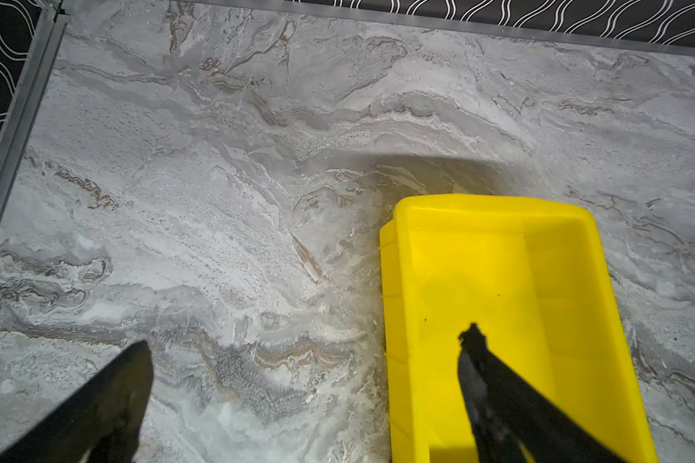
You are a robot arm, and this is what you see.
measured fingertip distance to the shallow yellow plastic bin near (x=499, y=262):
31 centimetres
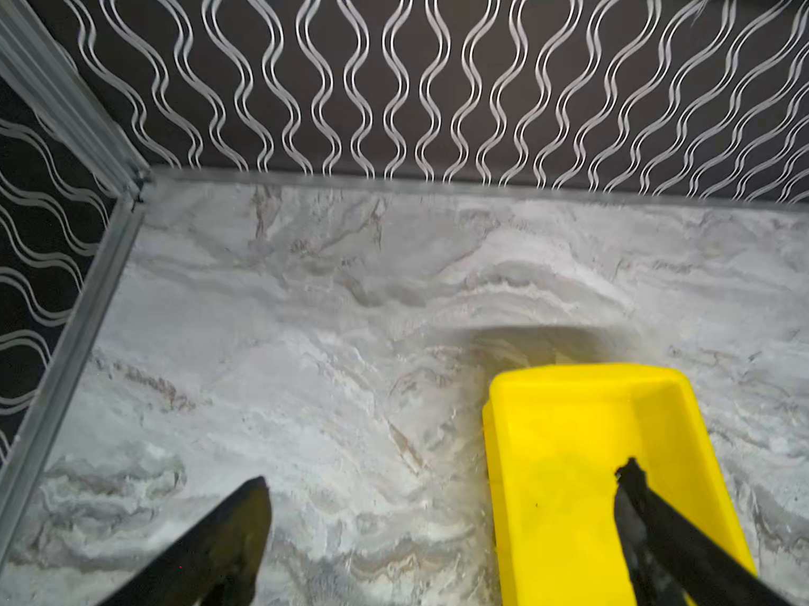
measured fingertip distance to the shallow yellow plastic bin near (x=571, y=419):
30 centimetres
